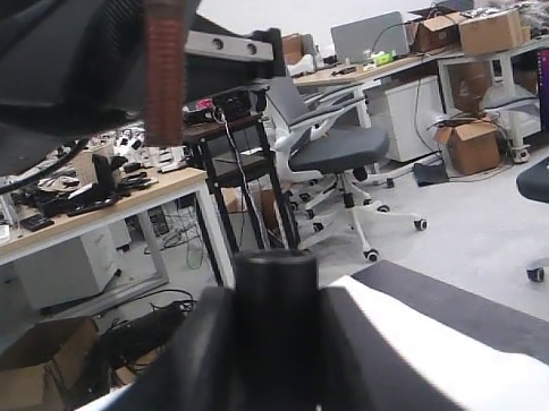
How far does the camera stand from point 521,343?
0.60 m

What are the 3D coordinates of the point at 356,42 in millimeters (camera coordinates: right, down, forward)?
(545, -1082, 3632)

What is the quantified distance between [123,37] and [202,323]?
7.6 cm

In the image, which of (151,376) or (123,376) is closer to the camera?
(151,376)

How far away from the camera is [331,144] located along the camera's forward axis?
8.762 ft

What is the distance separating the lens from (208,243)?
1.99 metres

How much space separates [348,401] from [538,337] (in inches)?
23.03

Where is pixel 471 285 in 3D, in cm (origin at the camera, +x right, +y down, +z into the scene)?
(72.2, 29.4, 206.7)

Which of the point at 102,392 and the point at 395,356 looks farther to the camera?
the point at 102,392

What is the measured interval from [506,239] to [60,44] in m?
2.43

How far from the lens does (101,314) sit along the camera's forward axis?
270.4cm

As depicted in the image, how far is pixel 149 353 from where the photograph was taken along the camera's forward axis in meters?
1.89

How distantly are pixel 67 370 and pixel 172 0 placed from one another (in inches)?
78.43

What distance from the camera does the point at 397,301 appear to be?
74.1 centimetres

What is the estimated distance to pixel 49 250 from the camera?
2763 mm

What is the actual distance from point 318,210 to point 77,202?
5.509ft

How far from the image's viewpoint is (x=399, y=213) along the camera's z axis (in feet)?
9.19

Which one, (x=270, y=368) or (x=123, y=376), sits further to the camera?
(x=123, y=376)

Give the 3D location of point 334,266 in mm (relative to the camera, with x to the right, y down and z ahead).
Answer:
(270, 277, 2536)

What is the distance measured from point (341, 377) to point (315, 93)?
3.52 metres

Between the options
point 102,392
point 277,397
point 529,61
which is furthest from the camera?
point 529,61

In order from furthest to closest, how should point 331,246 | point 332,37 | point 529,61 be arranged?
point 332,37 → point 529,61 → point 331,246

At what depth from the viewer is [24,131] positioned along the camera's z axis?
0.15 m
